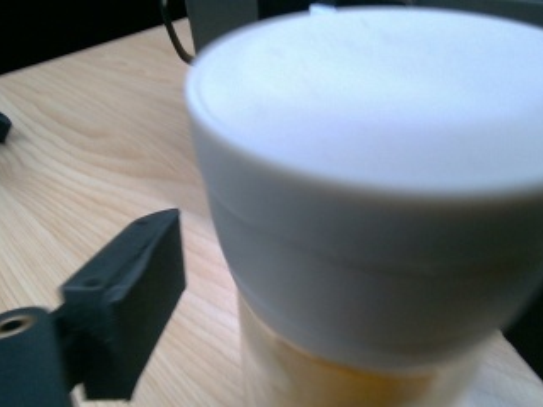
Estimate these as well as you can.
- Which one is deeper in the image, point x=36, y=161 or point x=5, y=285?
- point x=36, y=161
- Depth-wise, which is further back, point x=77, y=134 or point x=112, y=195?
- point x=77, y=134
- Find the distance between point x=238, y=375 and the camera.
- roughly 145 millimeters
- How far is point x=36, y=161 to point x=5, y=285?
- roughly 126 millimeters
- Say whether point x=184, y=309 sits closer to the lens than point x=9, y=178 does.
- yes
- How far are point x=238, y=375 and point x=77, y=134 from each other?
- roughly 253 millimeters
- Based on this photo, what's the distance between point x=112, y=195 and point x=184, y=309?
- roughly 106 millimeters
